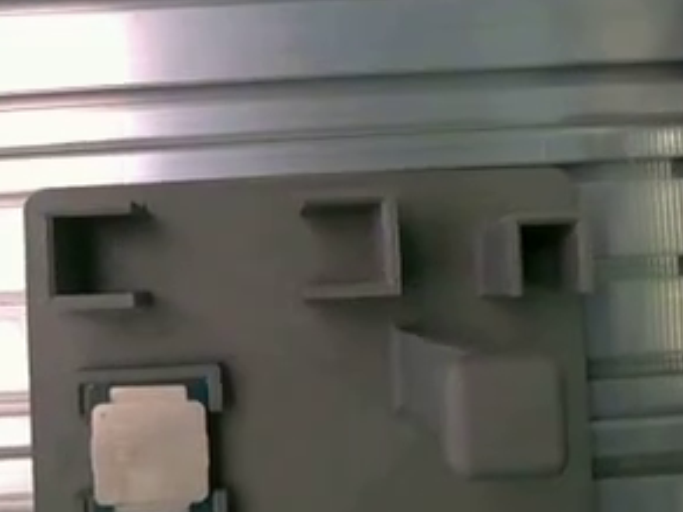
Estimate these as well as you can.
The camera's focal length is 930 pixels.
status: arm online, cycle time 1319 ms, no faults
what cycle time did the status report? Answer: The reported cycle time is 1319 ms.
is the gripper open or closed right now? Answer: can't tell, no gripper in view
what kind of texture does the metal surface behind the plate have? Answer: shiny with long horizontal grooves
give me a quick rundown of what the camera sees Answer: A grey plate with several raised holders sits on a shiny, grooved metal surface. A chip with a pale metal lid is held in a bracket at the lower left, and there's a smooth rounded block on a raised piece at the lower right.
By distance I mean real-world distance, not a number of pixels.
Between pixel (15, 412) and pixel (237, 466), what's the distance? Answer: They're about 9.1 centimetres apart.
How far apart, point to point, are pixel (597, 206) and pixel (10, 365)? Answer: Straight line: 24.4 centimetres.
Please give distance of pixel (295, 468) from the cpu near (150, 447). Answer: Approximately 5.8 centimetres.
please estimate depth for the cpu near (150, 447) Answer: About 34.2 centimetres.
